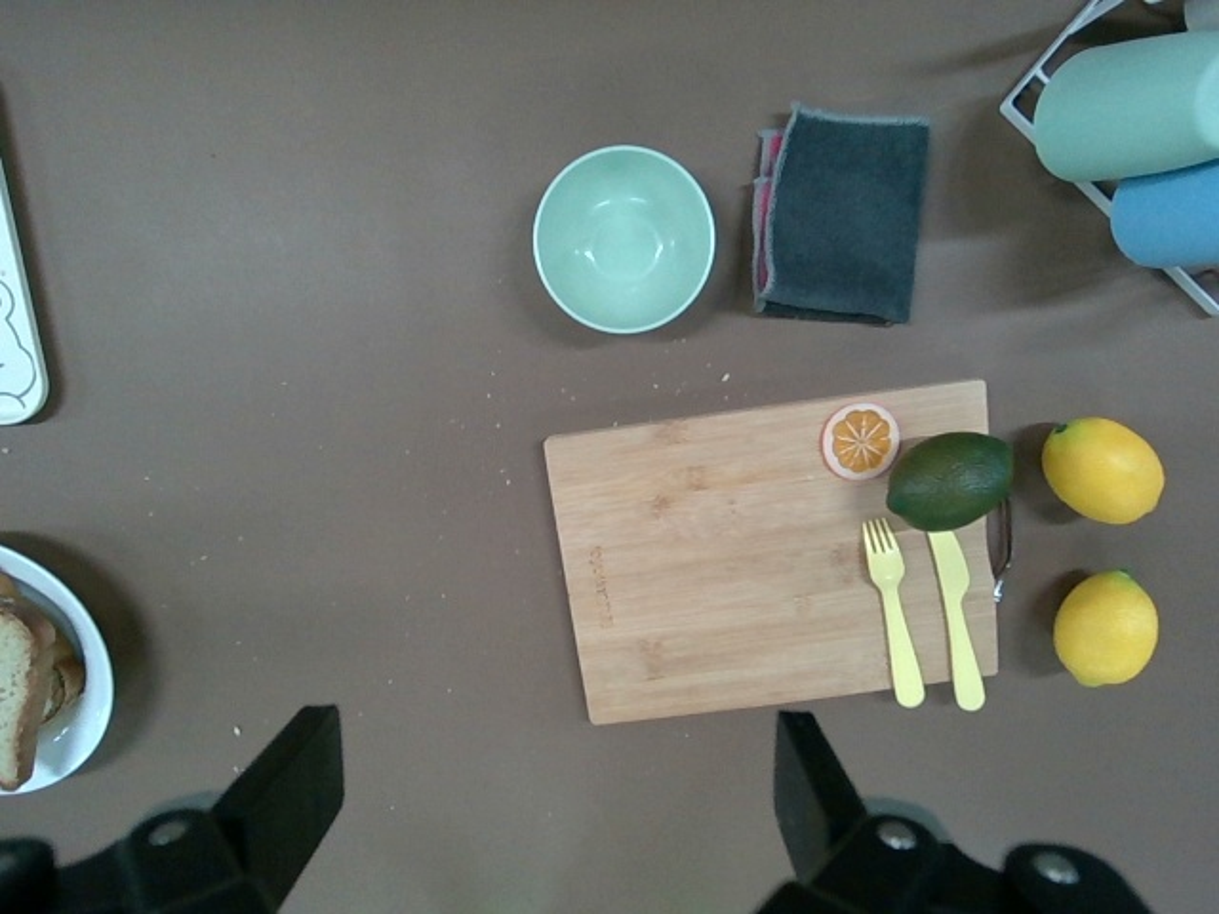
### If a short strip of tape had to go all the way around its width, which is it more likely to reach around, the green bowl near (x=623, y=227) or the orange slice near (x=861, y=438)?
The orange slice.

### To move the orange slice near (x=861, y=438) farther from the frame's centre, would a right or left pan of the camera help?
Left.

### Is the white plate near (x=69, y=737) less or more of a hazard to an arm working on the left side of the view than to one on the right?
More.

